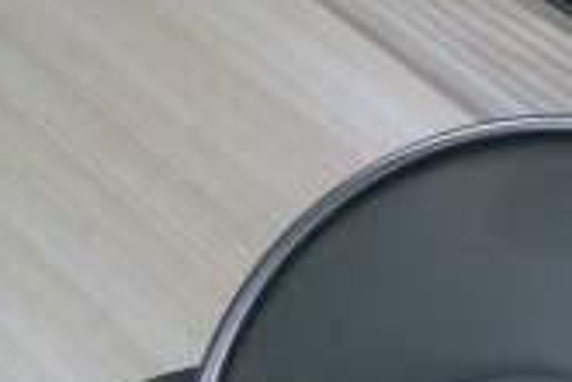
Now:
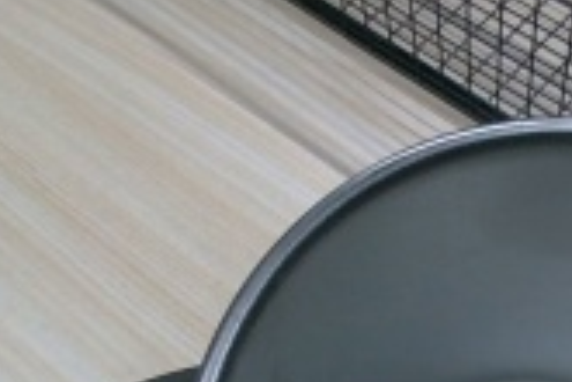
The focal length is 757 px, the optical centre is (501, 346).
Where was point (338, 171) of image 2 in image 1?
[336, 16]
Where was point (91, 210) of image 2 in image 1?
[55, 46]
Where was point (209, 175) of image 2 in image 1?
[190, 14]
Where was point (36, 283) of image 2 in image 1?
out of view
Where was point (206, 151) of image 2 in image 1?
out of view
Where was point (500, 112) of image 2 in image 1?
out of view
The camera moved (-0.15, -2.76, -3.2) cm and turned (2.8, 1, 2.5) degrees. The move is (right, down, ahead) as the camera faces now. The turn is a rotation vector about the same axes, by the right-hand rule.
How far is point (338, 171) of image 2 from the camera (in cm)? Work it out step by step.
In image 1: (336, 16)
Lens distortion: small
Without the rotation = (336, 16) rotated by (-2.8, -1, -2.5) degrees = (312, 66)
Parallax in y = 66 - 171 = -105 px
Pixels from centre = 66 - 346 = -280 px
Depth = (focal length · move down - pixels from centre · move ahead) / parallax = (757 · (-2.76) - (-280) · (-3.2)) / (-105) = (-2089.32 - 896) / (-105) = -2985.32 / (-105) = 28.4 cm
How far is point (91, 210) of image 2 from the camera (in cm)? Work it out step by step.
In image 1: (55, 46)
Lens distortion: small
Without the rotation = (55, 46) rotated by (-2.8, -1, -2.5) degrees = (33, 105)
Parallax in y = 105 - 210 = -105 px
Pixels from centre = 105 - 346 = -241 px
Depth = (focal length · move down - pixels from centre · move ahead) / parallax = (757 · (-2.76) - (-241) · (-3.2)) / (-105) = (-2089.32 - 771.2) / (-105) = -2860.52 / (-105) = 27.2 cm
